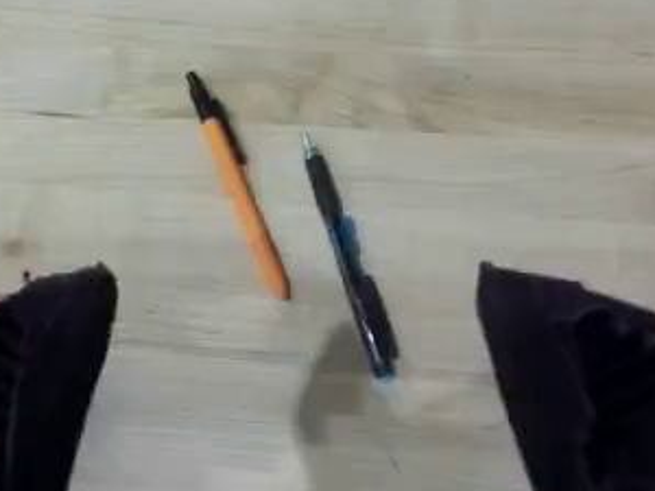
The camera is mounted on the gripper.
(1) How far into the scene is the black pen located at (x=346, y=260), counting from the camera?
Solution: 0.437 metres
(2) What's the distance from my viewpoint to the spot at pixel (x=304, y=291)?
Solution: 0.441 metres
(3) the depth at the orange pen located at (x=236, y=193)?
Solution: 0.449 metres
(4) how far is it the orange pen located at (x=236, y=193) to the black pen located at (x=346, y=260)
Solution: 0.073 metres
